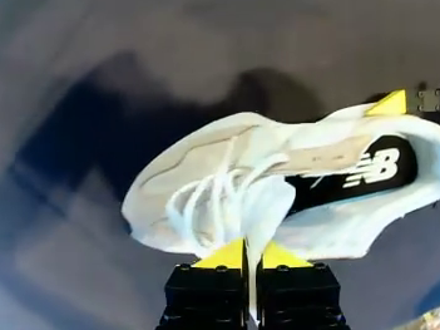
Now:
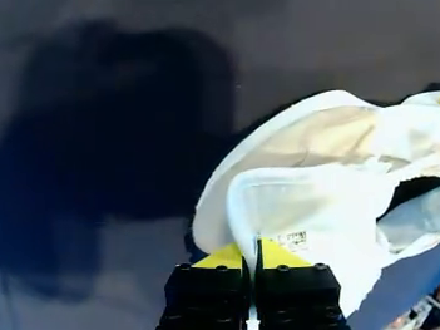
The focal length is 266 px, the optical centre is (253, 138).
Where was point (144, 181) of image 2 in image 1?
[118, 175]
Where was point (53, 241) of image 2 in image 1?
[69, 210]
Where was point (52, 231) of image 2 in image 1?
[68, 204]
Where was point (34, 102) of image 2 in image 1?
[60, 127]
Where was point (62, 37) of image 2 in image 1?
[72, 90]
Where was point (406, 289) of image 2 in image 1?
[380, 305]
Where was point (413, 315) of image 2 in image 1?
out of view
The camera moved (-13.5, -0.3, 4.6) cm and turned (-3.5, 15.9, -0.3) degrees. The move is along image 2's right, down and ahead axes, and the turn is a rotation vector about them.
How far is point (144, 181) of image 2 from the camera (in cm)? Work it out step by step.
Same point in image 1: (118, 175)
Lens distortion: too large to triangulate
Depth ≈ 15.7 cm
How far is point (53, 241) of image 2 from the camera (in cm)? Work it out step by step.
Same point in image 1: (69, 210)
Lens distortion: too large to triangulate
Depth ≈ 13.9 cm
